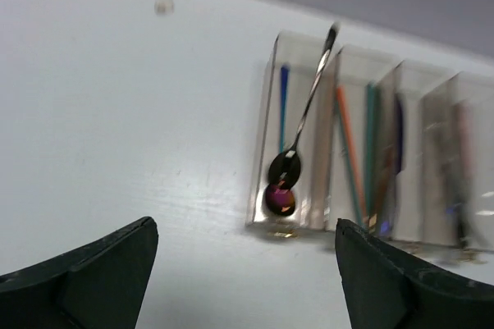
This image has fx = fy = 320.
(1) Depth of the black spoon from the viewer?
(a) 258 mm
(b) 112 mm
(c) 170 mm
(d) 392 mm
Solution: d
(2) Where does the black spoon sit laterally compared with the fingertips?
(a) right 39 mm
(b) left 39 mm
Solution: a
